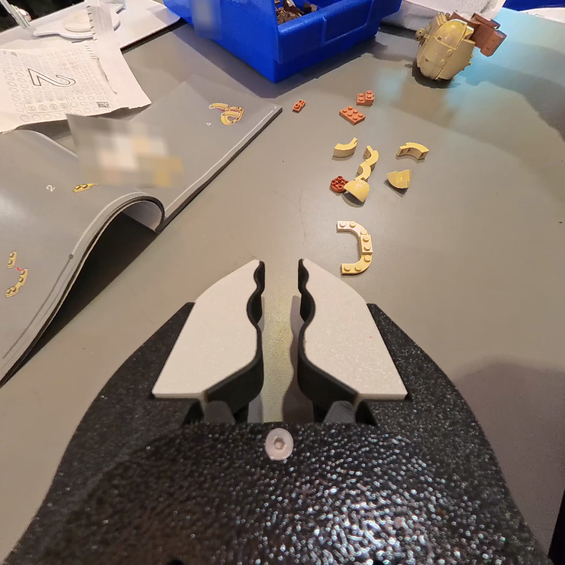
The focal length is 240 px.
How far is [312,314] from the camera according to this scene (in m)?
0.09

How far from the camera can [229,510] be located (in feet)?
0.13

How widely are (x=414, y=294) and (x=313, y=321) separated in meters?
0.12

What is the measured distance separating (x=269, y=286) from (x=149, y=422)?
12.5 cm

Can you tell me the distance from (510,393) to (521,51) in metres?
0.44

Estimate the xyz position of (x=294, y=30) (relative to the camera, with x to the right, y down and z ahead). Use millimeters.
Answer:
(12, -252, 237)

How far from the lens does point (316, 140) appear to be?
0.24 meters

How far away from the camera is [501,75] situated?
0.948 feet

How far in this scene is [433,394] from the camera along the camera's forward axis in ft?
0.20

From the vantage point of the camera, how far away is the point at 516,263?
18.2cm

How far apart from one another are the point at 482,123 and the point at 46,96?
45.6cm

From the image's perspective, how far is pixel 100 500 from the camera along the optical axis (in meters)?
0.04

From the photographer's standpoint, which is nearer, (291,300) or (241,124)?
(291,300)

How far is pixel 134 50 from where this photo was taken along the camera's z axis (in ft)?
1.04

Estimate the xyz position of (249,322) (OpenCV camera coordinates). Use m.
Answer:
(-0.012, 0.014, 0.084)

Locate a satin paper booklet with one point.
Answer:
(183, 146)

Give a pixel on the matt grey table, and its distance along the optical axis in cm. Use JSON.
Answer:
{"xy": [458, 305], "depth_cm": 16.8}

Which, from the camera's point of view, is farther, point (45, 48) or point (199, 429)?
point (45, 48)

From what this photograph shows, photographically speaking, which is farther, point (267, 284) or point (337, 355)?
point (267, 284)
